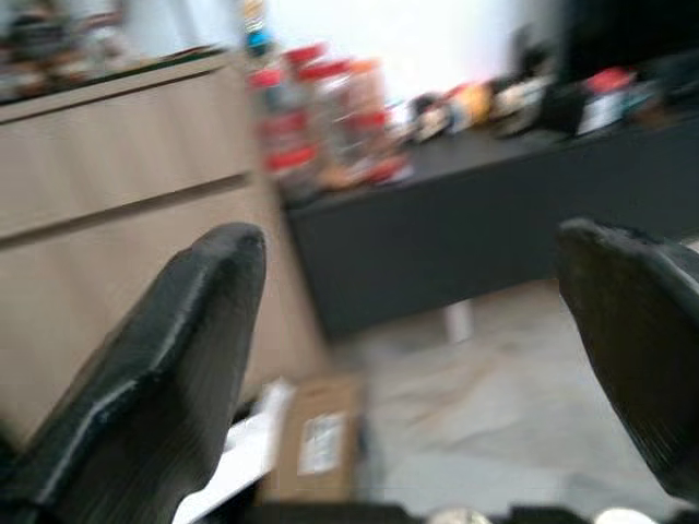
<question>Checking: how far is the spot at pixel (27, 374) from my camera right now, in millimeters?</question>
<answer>822 millimeters</answer>
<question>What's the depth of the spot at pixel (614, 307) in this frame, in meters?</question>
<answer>0.08 meters</answer>
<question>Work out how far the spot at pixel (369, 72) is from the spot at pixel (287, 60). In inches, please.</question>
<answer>8 inches</answer>
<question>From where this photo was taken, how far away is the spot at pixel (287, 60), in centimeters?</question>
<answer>103 centimeters</answer>
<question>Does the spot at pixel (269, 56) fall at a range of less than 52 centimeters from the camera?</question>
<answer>no</answer>
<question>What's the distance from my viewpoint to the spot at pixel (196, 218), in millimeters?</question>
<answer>727 millimeters</answer>
